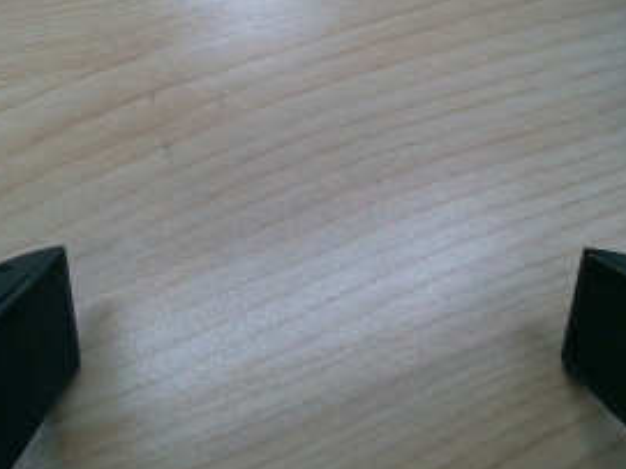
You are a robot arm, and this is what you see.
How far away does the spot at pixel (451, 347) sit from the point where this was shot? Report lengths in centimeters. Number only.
10.1
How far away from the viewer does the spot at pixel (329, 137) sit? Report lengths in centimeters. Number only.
12.1
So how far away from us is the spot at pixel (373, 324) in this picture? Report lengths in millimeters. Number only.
102
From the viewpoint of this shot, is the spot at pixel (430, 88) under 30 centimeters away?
Yes
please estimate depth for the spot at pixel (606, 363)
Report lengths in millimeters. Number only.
81
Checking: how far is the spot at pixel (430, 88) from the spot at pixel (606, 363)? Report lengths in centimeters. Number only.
7.7
